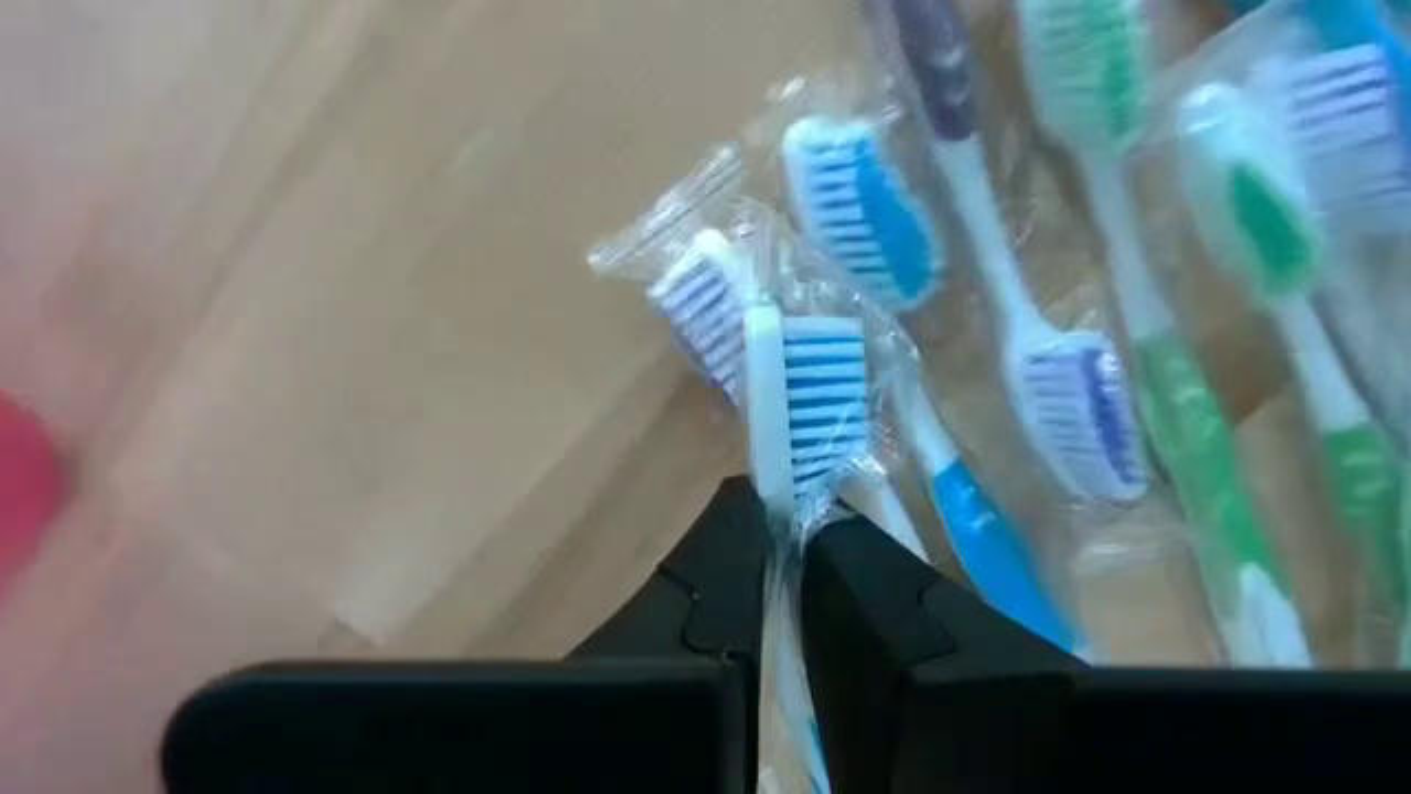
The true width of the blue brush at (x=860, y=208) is 1.8cm.
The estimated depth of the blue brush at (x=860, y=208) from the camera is 11.4cm.
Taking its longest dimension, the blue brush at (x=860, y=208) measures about 3.6cm.
